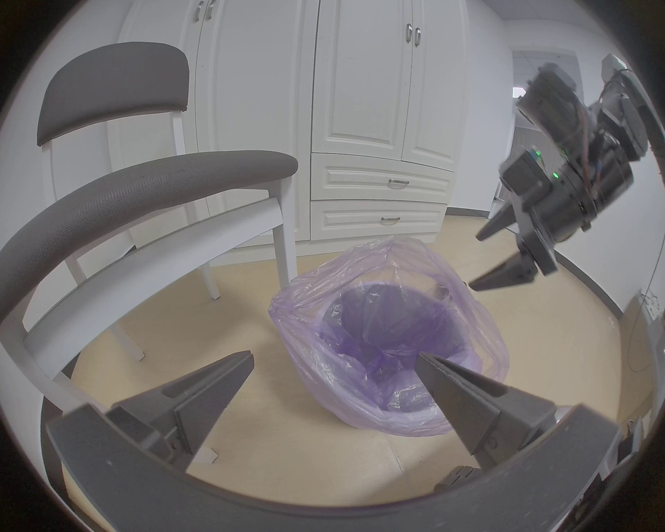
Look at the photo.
Q1. Camera-to-point 206,386 range? Round it.
A1. The depth at point 206,386 is 5 centimetres.

Q2. does the camera sit more than 20 centimetres from point 237,368
Yes or no?
A2. no

Q3. Camera distance of point 201,211? Round it.
A3. Point 201,211 appears at a camera distance of 57 centimetres.

Q4. Please report how much more distance separates the camera from point 356,143 than from point 231,348. Round it.
A4. Relative to point 231,348, point 356,143 is further back by 18 centimetres.

Q5. Depth of point 189,140 from the viewer? Round it.
A5. Point 189,140 is at a depth of 42 centimetres.

Q6. How far is it from point 231,348 over to point 237,368? Round it.
A6. Point 237,368 lies at a distance from point 231,348 of about 45 centimetres.

Q7. Along the viewing direction, how far away is point 222,195? Round it.
A7. The estimated depth of point 222,195 from the camera is 57 centimetres.

